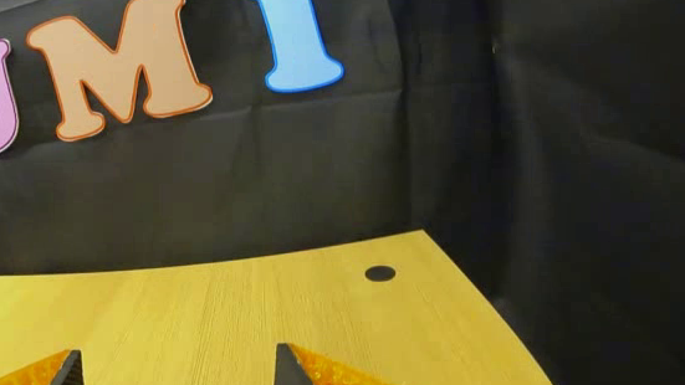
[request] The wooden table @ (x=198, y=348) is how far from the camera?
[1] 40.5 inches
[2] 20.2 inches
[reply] [2] 20.2 inches
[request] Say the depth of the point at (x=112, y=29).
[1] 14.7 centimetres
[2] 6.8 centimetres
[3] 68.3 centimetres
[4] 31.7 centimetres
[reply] [3] 68.3 centimetres
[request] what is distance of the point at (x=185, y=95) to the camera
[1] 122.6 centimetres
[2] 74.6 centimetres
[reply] [2] 74.6 centimetres
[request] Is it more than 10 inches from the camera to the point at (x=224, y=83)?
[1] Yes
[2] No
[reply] [1] Yes
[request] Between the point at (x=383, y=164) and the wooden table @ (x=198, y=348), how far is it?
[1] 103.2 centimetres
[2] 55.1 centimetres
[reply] [2] 55.1 centimetres
